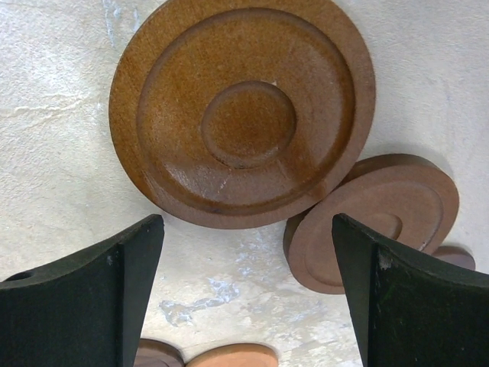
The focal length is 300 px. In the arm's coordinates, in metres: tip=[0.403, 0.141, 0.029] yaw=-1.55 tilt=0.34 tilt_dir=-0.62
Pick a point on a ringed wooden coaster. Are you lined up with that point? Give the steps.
Ringed wooden coaster: at (237, 355)
Going straight down, the gripper lands at: (246, 215)
Offset right in the image ≈ -0.008 m
Offset up in the image ≈ -0.159 m
Image right, in the arm's axes = (cos(yaw), sin(yaw)) = (cos(-1.55), sin(-1.55)) = (0.021, -1.000)
Image up, in the arm's axes = (-sin(yaw), cos(yaw)) = (1.000, 0.021)
Move = offset right * image right + offset up * image up = -0.008 * (0.021, -1.000) + (-0.159) * (1.000, 0.021) = (-0.159, 0.005) m
New position = tip + move = (0.403, 0.141) + (-0.159, 0.005) = (0.244, 0.146) m
Distance to move = sqrt((-0.159)^2 + 0.005^2) = 0.159 m
Lined up (within 0.02 m)? 0.159 >= 0.02, so no
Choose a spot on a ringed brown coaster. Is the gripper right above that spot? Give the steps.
Ringed brown coaster: at (241, 103)
Going straight down, the gripper lands at: (246, 215)
Offset right in the image ≈ 0.000 m
Offset up in the image ≈ 0.057 m
Image right, in the arm's axes = (cos(yaw), sin(yaw)) = (cos(-1.55), sin(-1.55)) = (0.021, -1.000)
Image up, in the arm's axes = (-sin(yaw), cos(yaw)) = (1.000, 0.021)
Move = offset right * image right + offset up * image up = 0.000 * (0.021, -1.000) + 0.057 * (1.000, 0.021) = (0.057, 0.001) m
New position = tip + move = (0.403, 0.141) + (0.057, 0.001) = (0.460, 0.142) m
Distance to move = sqrt(0.057^2 + 0.001^2) = 0.057 m
Lined up (within 0.02 m)? 0.057 >= 0.02, so no
